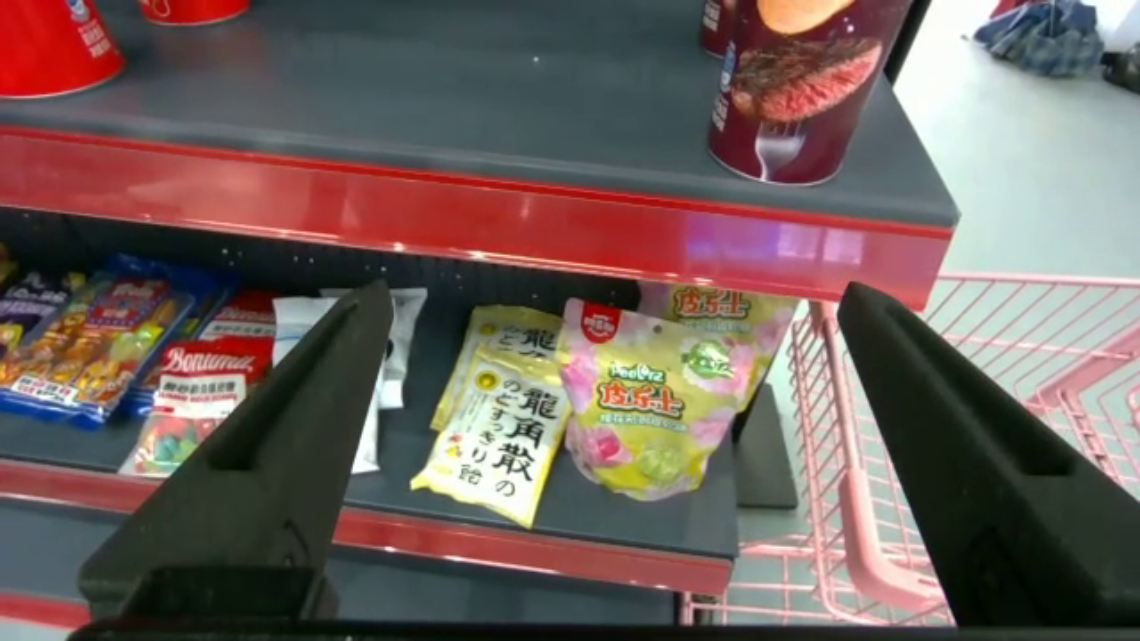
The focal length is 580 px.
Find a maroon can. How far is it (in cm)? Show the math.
Location: (806, 56)
Edges: (725, 61), (866, 99)
Size in the image = √((866 − 725)² + (99 − 61)²) = 146 px
True size ≈ 6.0 cm
Distance = focal length × true size / size in the image = 580 × 6.0 / 146 = 23.8 cm
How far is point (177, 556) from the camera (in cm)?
6.7
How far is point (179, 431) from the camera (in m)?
0.62
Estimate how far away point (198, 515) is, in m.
0.07
